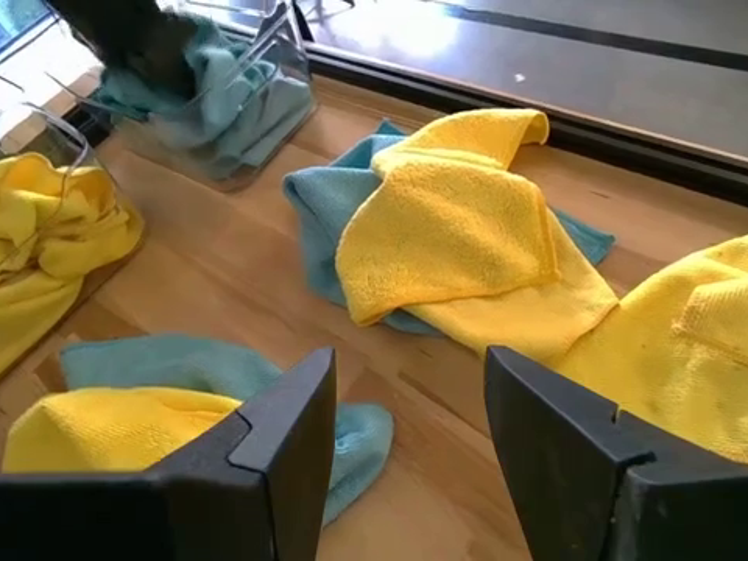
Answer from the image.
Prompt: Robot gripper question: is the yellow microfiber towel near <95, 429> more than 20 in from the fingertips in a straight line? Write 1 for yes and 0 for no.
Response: 0

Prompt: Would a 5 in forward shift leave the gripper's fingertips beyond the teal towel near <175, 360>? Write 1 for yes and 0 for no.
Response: 0

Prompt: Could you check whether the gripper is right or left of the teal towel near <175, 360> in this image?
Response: Right

